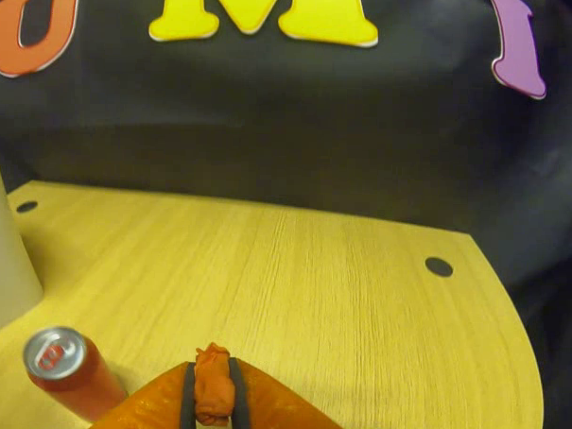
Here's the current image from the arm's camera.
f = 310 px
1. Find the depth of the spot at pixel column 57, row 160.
51.3 centimetres or so.
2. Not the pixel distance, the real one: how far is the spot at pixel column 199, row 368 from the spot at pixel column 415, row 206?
Close to 54.6 centimetres.
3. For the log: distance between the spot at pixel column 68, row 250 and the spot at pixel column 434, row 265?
Roughly 61.7 centimetres.
